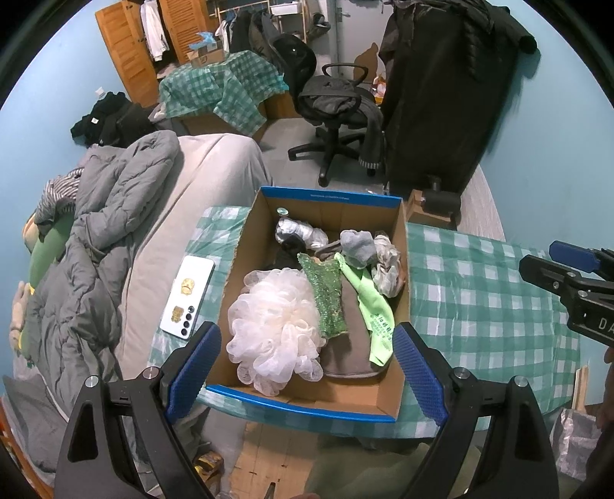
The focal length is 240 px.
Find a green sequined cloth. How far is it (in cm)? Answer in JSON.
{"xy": [324, 296], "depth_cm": 28.1}
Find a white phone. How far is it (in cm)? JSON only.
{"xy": [188, 296], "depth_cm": 42.1}
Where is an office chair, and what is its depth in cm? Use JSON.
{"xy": [334, 111], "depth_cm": 104.1}
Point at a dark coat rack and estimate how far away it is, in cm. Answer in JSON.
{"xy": [441, 96], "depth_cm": 70.1}
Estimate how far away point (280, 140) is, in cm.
180.3
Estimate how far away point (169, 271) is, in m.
0.767
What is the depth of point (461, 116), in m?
0.748
